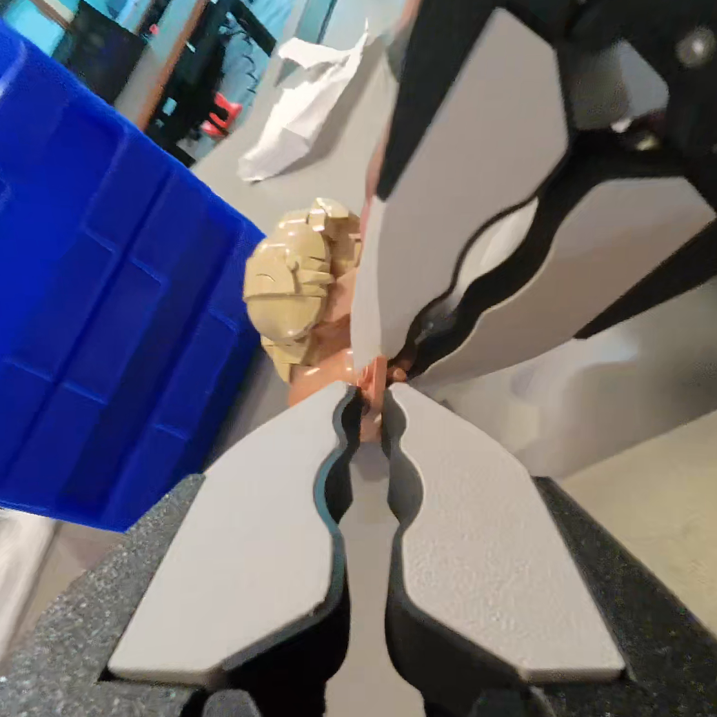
The point at (135, 369) — depth (inches)? Answer: ~11.8 inches
Compute the norm of the vector from the point at (541, 384) to the point at (650, 75). Use inches. Answer: ~4.1 inches
Give me the depth of the point at (650, 75). Use inches. Answer: ~4.6 inches
Give the depth of the point at (219, 656) relative to the camera. Use inches. Answer: ~2.4 inches
